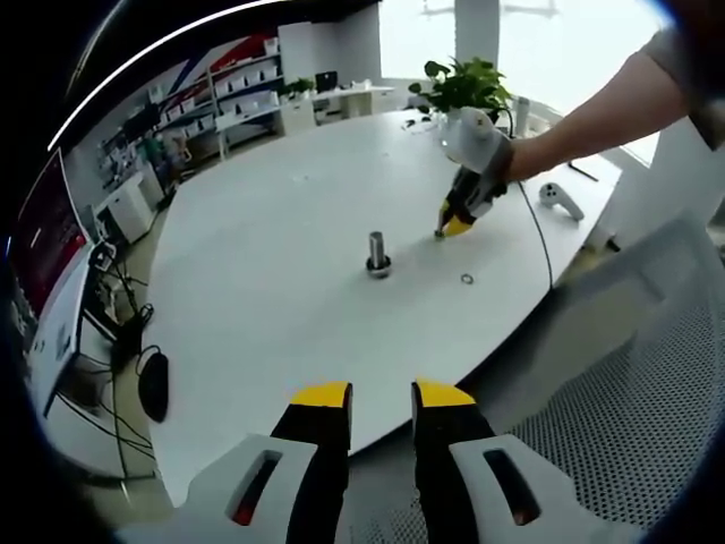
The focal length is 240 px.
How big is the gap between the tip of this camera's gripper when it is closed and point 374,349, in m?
0.16

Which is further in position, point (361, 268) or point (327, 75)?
point (327, 75)

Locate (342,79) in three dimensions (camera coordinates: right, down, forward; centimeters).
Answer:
(-74.3, -414.6, 378.4)

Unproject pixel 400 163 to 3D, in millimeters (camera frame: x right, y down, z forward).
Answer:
(63, -311, 611)

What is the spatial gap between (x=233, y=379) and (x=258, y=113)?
9.718ft

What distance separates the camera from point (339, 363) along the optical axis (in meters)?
0.27

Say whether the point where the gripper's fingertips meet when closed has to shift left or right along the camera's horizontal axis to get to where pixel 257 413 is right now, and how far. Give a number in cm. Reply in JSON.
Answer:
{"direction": "left", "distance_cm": 13.9}

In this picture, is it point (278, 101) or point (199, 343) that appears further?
point (278, 101)

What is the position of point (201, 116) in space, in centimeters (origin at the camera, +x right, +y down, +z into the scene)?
(-349.0, -315.8, 294.8)

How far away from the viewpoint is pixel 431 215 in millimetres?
442

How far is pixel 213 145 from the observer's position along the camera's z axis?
3470 millimetres

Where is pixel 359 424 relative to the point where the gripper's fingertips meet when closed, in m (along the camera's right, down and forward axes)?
(-0.017, 0.106, 0.095)

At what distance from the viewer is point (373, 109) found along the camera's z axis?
111.54 inches

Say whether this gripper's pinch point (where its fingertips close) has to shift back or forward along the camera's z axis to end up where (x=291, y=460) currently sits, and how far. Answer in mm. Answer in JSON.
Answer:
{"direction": "back", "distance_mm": 73}

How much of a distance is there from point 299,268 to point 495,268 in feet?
1.02

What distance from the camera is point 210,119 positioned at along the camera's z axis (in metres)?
3.10

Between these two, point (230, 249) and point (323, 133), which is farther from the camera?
point (323, 133)

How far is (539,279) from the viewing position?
0.33m

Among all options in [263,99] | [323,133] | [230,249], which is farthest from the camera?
[263,99]

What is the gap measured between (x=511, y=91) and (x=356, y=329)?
108.47 inches

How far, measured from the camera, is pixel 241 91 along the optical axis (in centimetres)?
308.4

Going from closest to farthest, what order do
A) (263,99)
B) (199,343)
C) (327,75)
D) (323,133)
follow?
(199,343), (323,133), (263,99), (327,75)

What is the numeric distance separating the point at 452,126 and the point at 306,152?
0.65 metres

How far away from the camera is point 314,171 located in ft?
2.01

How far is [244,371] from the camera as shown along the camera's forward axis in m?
0.26

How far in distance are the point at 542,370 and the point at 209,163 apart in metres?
5.06

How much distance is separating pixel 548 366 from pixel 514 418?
86 millimetres
